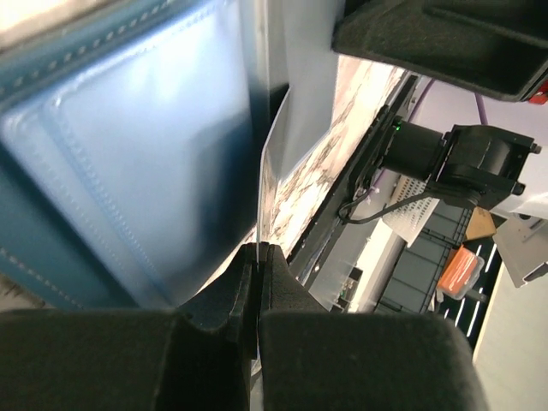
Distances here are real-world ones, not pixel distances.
So how far is point 117,32 from point 73,208?
1.4 in
I'd like the distance from the camera to point 117,32.
2.5 in
What is the depth value of point 73,208?
2.6 in
How far is point 104,97 from point 193,181?
1.6 in
depth from camera for point 432,282
91.6 in
Does the gap between the lens and point 193,181 exceed 3 in?
yep
Determine the distance from point 432,282 to point 190,48.
101.1 in
Work out how much farther point 418,228 lies from the camera than point 104,97 does.
34.5 in
